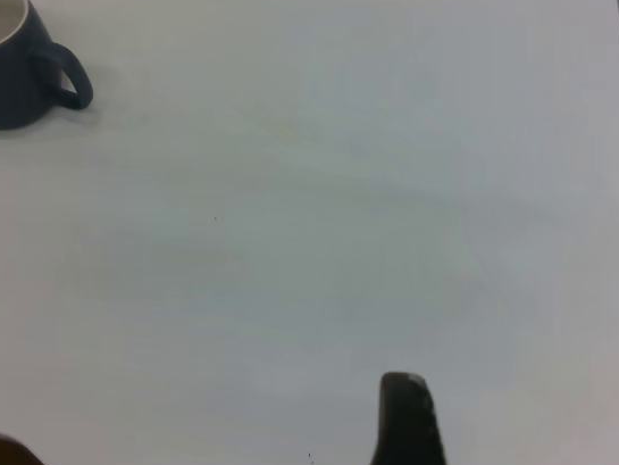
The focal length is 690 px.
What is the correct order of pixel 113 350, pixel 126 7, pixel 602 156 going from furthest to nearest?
pixel 126 7
pixel 602 156
pixel 113 350

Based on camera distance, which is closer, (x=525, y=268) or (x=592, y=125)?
(x=525, y=268)

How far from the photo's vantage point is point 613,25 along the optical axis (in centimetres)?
64.6

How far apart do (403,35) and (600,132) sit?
187mm

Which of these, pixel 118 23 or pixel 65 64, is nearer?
pixel 65 64

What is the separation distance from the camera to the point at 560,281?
1.693ft

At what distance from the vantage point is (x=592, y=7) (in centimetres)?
65.6

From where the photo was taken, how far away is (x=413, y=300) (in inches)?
19.73

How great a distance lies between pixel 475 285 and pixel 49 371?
0.996 feet

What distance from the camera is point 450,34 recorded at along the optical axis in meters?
0.629

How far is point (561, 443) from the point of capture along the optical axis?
459 millimetres

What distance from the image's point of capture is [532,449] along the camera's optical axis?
0.456 m

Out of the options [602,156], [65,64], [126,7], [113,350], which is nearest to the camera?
[113,350]

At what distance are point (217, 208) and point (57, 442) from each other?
0.198 m

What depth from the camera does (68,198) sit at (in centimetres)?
52.4

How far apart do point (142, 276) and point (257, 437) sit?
0.464ft

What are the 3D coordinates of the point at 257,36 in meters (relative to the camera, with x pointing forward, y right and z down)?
(0.615, -0.046, -0.174)

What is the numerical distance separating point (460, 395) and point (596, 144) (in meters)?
0.250

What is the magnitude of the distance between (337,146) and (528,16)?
23.4 cm

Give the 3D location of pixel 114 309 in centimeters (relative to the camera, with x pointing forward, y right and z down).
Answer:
(48.3, -13.7, 5.4)

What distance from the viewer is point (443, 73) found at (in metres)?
0.607

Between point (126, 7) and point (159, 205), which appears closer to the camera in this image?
point (159, 205)

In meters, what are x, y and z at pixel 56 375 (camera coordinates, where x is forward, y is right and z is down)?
(0.459, -0.168, 0.095)
